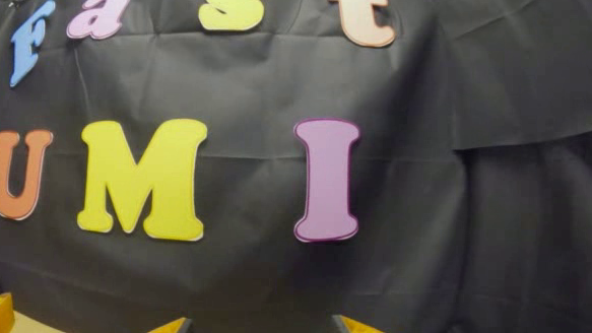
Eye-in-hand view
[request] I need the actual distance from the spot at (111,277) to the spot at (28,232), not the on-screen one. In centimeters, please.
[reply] 31.6 centimeters
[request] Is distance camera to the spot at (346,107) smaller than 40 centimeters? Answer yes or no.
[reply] No
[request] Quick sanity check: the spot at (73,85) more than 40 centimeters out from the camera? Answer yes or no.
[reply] Yes
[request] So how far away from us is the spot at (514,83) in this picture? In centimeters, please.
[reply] 72.9 centimeters
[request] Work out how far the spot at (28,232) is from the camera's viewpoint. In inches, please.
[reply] 27.9 inches
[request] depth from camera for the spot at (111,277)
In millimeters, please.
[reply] 705 millimeters
